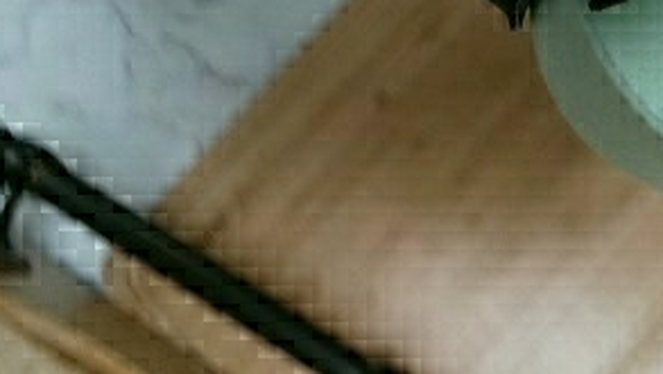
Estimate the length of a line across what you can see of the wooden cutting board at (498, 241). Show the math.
Real size: about 28.3 cm
Endpoints: (288, 68), (658, 373)
Size in pixels = sqrt((658 - 288)^2 + (373 - 68)^2) = 480 px
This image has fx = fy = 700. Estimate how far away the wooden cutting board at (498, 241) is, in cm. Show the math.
Depth = focal length * real size / size in pixels = 700 * 28.3 / 480 = 41.3 cm
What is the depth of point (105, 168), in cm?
45.2
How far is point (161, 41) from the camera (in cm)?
46.7
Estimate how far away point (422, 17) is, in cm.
43.8
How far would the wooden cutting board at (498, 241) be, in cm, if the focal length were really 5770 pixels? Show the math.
Depth = focal length * real size / size in pixels = 5770 * 28.3 / 480 = 340.2 cm
